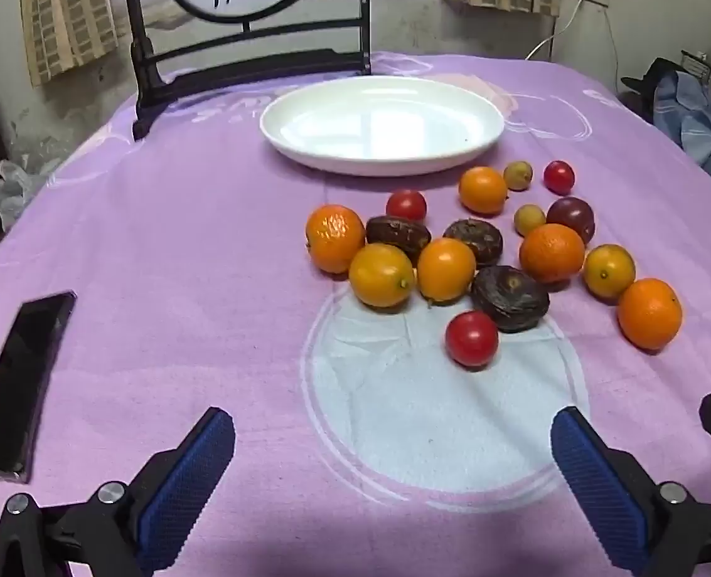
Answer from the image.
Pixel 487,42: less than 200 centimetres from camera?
yes
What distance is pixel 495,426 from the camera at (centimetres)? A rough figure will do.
17 centimetres
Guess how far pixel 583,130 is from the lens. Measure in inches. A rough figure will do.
16 inches
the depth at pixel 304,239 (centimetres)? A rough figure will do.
28 centimetres
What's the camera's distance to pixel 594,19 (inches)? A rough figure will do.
35 inches
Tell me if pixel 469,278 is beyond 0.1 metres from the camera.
yes
